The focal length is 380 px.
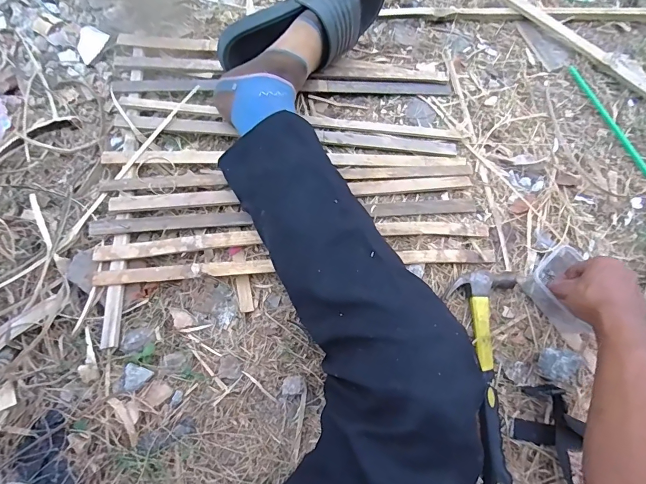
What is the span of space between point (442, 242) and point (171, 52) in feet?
1.695

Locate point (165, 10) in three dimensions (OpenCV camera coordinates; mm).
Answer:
(-256, -376, 630)

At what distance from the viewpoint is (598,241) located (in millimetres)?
531

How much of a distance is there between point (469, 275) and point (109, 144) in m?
0.537

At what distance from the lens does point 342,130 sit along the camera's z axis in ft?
1.875

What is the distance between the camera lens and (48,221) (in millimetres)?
509

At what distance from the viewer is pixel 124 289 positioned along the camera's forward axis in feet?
1.542

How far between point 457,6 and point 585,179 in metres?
0.379

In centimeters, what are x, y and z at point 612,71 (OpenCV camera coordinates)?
(47.2, -27.7, 62.0)

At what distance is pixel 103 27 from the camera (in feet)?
2.023

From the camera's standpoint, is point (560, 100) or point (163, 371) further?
point (560, 100)

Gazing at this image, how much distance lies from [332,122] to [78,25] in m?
0.445

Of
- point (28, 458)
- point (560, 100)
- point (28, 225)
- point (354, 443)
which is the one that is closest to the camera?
point (354, 443)

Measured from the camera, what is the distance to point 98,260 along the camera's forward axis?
0.475m

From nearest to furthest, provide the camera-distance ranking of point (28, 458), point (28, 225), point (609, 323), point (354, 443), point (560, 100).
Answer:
point (354, 443) → point (609, 323) → point (28, 458) → point (28, 225) → point (560, 100)

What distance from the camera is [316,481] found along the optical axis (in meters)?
0.326

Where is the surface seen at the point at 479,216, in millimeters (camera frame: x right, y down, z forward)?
(227, -36, 545)

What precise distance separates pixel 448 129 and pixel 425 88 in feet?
0.274

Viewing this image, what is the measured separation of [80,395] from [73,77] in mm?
482

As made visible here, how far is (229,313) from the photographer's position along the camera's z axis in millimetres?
479

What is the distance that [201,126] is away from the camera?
0.564 metres

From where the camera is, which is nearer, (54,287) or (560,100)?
(54,287)

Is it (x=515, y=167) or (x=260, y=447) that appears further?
(x=515, y=167)
